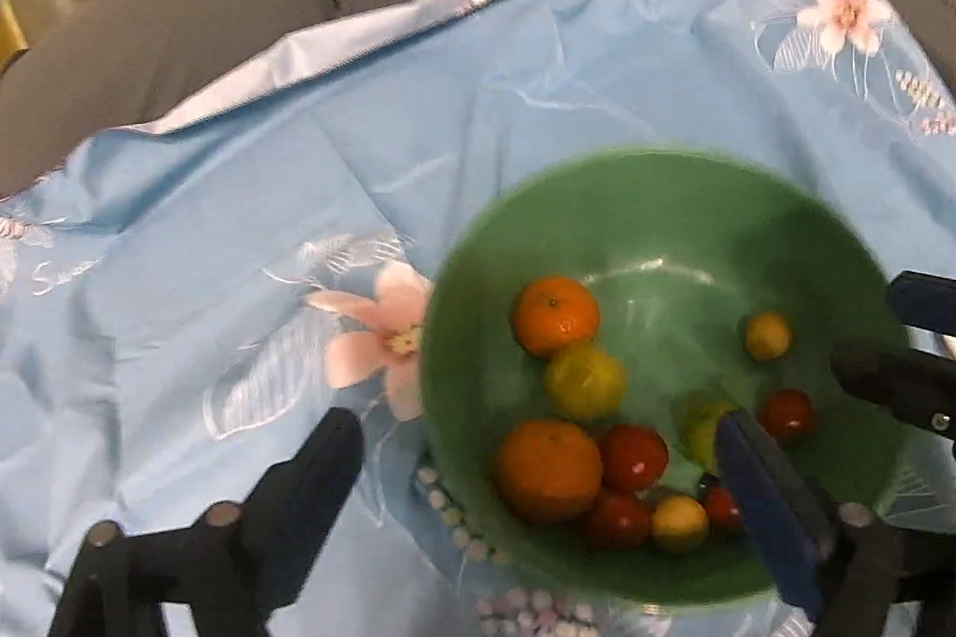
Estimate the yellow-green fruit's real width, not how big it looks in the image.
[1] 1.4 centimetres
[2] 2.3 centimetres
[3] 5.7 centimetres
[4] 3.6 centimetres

4

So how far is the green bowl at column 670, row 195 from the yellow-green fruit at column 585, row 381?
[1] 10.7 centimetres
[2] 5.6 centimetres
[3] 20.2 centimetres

1

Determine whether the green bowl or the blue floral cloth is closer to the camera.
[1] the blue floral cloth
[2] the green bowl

2

